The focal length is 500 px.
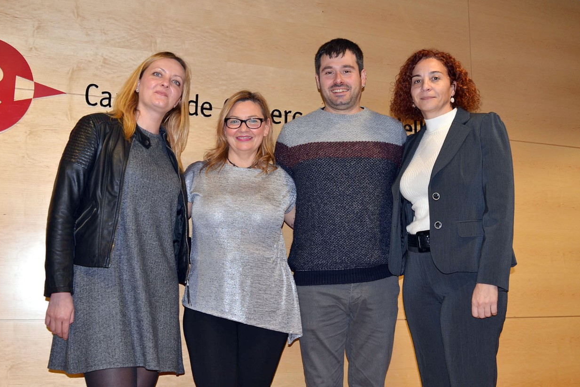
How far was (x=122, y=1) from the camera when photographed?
2.83m

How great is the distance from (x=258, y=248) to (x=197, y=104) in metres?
1.15

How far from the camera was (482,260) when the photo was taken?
6.32 ft

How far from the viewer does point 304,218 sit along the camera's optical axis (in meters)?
2.40

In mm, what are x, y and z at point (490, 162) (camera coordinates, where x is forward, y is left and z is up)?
(2022, -808, 125)

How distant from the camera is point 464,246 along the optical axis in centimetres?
200

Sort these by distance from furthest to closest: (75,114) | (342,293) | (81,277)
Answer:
(75,114) → (342,293) → (81,277)

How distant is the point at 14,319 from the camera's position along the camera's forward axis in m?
2.52

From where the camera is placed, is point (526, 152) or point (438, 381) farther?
point (526, 152)

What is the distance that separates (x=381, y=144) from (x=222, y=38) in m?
1.22

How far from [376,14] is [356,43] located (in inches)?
10.2

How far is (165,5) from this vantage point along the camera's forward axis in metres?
2.91

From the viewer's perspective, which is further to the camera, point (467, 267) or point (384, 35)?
point (384, 35)

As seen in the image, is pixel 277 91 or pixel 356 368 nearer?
pixel 356 368

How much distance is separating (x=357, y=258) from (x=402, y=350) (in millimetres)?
1224

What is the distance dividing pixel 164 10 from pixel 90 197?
1478 mm

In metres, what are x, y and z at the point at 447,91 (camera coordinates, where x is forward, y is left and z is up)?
(2.34, -0.74, 0.48)

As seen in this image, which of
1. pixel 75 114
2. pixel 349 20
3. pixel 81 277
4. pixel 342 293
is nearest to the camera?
pixel 81 277

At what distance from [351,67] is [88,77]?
1.43 metres

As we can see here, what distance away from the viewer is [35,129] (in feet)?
8.61

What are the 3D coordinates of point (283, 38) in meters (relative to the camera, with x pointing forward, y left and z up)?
(3.14, 0.04, 0.97)

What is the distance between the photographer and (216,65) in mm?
2983

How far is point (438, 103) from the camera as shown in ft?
7.58
